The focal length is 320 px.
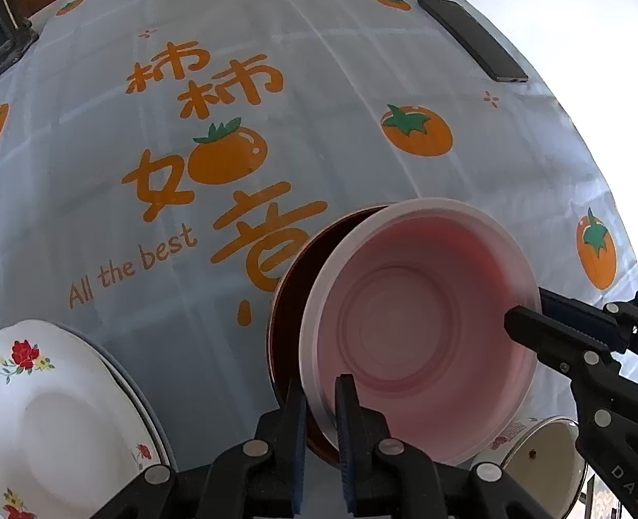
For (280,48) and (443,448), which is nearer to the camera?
(443,448)

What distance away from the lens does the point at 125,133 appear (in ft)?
0.681

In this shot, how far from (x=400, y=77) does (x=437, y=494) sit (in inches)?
11.85

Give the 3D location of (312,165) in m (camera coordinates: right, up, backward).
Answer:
(-0.005, 0.065, -0.215)

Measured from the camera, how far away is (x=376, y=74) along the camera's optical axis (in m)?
0.250

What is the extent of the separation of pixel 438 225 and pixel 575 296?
0.205 metres

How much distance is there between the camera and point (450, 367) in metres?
0.156

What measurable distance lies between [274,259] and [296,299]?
0.070 meters

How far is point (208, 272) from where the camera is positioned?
18.7 centimetres

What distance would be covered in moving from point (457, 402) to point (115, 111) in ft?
1.070

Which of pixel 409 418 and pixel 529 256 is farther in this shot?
pixel 529 256

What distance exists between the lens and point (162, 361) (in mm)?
169

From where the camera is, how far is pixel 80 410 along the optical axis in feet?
0.453

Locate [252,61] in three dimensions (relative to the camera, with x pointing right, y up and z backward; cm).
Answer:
(-5.7, 17.6, -23.8)

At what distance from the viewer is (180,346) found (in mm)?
173

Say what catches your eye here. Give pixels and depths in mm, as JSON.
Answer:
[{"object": "red bowl", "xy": [285, 323], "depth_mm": 126}, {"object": "worktop", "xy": [314, 116], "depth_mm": 227}, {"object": "pink bowl", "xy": [418, 329], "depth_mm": 163}]

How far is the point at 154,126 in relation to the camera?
8.32 inches

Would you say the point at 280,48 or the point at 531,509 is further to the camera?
the point at 280,48
